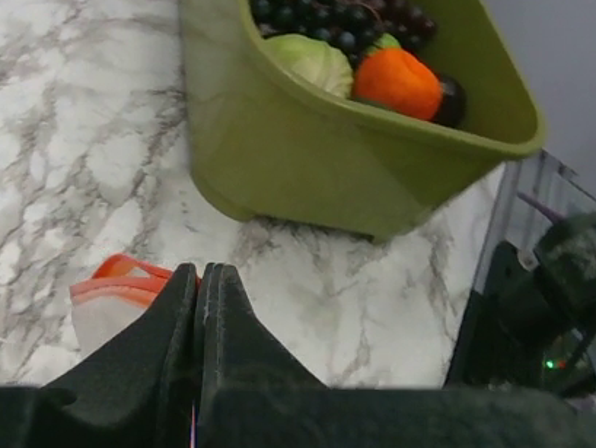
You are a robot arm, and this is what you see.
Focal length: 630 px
The range from the camera to the spot at pixel (271,43) is 51 cm.
The range from the camera to the spot at pixel (226,298) is 12 cm.
The range from the camera to the spot at pixel (111,177) is 50 cm.
The range from the camera to the spot at pixel (47,215) is 45 cm.
The range from the camera to the spot at pixel (381,310) is 56 cm.
